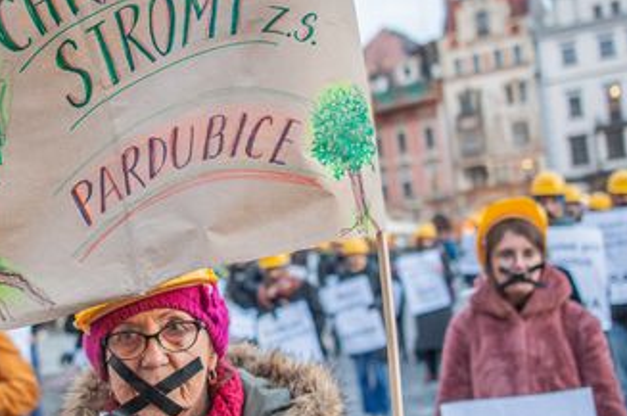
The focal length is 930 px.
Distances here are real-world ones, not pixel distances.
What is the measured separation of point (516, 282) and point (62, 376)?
1396cm

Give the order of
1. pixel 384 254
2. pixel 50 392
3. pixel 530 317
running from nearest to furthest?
1. pixel 384 254
2. pixel 530 317
3. pixel 50 392

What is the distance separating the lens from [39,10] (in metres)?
1.89

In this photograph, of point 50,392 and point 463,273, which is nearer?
point 463,273

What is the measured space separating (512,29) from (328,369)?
62.2 meters

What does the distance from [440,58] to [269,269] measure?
186ft

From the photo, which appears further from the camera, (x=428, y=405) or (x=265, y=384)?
(x=428, y=405)

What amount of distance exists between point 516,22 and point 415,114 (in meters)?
8.90

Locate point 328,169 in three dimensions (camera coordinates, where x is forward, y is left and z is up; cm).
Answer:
(186, -3, 8)

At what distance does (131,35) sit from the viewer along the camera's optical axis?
1.90 m

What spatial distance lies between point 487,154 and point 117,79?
201 ft

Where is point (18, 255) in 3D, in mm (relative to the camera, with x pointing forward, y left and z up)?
(1880, 618, -100)

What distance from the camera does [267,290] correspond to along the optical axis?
32.1ft

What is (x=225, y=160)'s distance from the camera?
1849mm

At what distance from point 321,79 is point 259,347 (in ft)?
2.87

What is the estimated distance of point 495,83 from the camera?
205ft

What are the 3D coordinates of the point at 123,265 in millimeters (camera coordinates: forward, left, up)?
(1830, 381, -116)

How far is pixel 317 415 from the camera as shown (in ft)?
7.07

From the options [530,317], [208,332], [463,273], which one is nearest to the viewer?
[208,332]

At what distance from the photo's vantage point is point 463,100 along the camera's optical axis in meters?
63.0

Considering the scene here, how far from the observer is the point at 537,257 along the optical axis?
12.3 feet

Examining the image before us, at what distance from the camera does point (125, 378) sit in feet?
6.78

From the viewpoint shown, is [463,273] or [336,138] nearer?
[336,138]
